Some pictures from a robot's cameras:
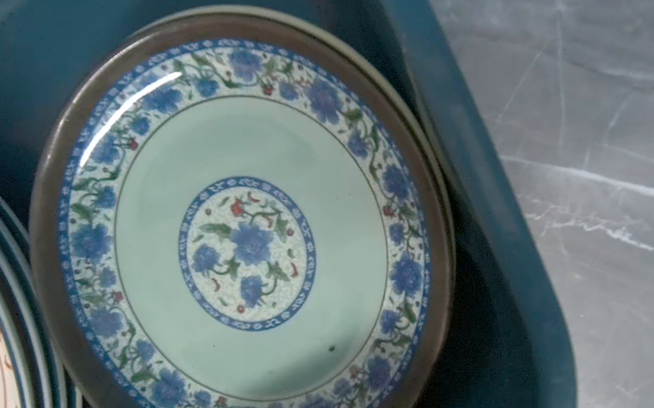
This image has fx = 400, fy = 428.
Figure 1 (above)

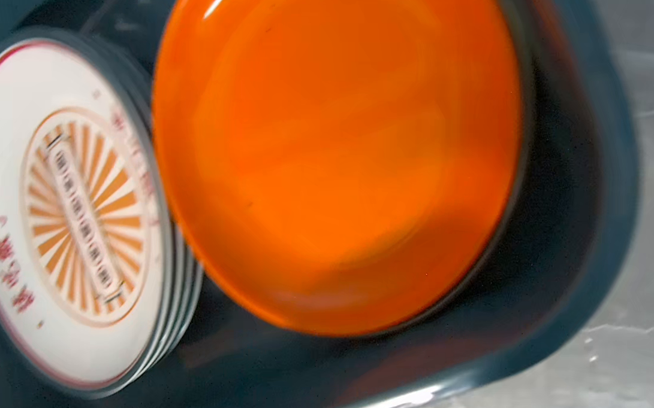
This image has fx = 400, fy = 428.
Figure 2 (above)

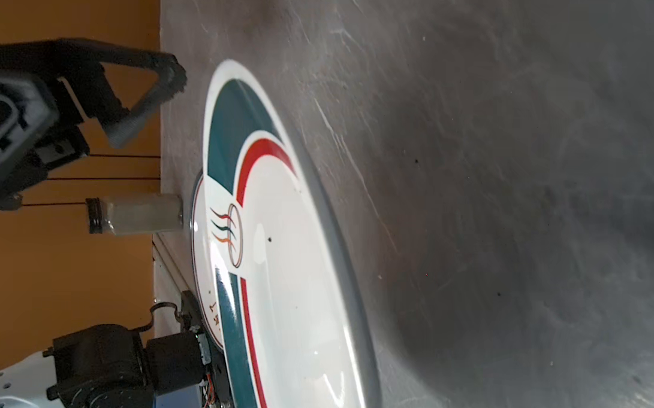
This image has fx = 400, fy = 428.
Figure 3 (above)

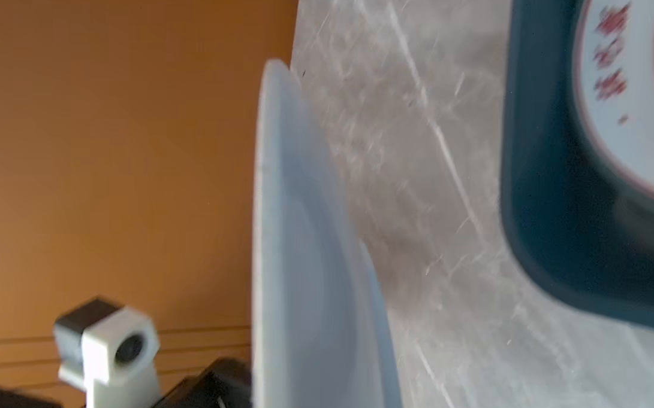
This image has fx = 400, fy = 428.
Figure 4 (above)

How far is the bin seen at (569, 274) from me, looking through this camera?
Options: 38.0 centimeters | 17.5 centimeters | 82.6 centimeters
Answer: 17.5 centimeters
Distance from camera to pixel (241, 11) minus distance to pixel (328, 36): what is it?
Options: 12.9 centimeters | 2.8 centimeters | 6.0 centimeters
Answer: 12.9 centimeters
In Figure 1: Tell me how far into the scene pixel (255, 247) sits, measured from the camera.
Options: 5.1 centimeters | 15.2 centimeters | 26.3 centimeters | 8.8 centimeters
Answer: 15.2 centimeters
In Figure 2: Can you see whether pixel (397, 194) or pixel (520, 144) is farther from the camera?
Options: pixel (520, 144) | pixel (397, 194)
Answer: pixel (397, 194)
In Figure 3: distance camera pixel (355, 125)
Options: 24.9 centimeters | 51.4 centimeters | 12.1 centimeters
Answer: 24.9 centimeters
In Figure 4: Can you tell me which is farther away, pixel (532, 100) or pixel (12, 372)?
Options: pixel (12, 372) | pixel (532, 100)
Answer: pixel (12, 372)
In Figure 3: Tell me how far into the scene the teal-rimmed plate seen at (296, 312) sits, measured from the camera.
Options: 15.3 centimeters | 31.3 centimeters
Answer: 15.3 centimeters
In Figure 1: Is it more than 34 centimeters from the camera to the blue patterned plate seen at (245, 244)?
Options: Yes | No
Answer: No
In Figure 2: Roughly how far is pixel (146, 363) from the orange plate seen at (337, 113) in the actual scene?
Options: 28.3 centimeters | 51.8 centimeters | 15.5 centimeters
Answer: 15.5 centimeters
